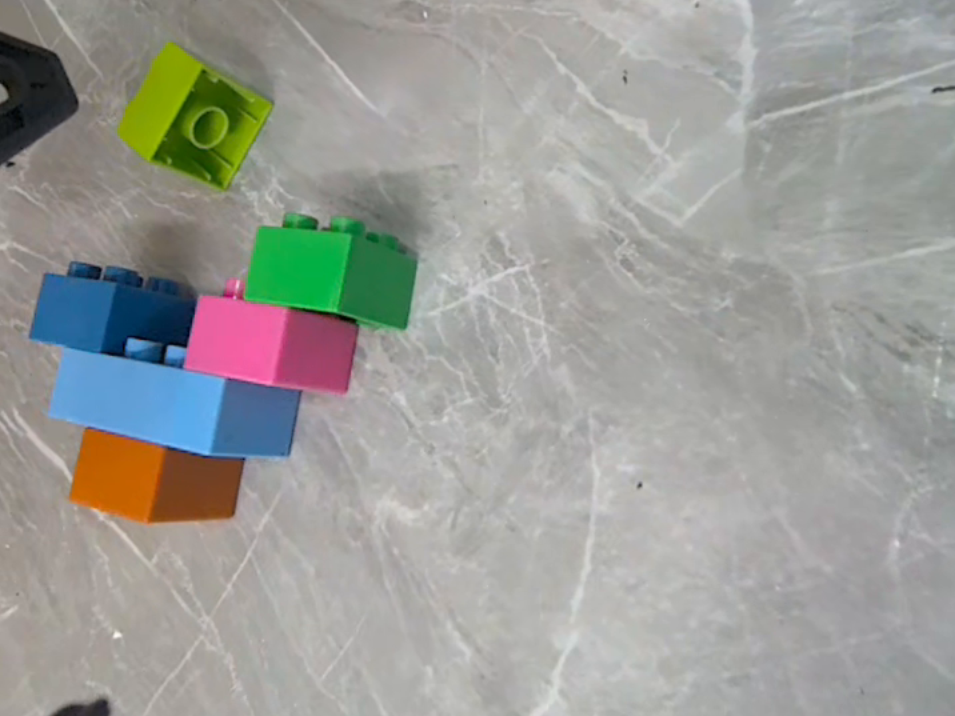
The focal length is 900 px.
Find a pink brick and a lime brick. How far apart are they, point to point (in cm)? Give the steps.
Pink brick: at (274, 350), depth ≈ 23.2 cm
Lime brick: at (198, 118), depth ≈ 27.4 cm
Gap across the image ≈ 7.1 cm
Depth gap = 27.4 − 23.2 = 4.2 cm
Distance = √(gap across the image² + depth gap²) = √(7.1² + 4.2²) = 8.2 cm
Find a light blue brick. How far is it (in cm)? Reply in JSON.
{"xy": [171, 404], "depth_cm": 24.2}
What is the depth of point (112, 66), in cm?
33.0
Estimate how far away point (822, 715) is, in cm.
19.1
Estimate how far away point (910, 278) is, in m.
0.20
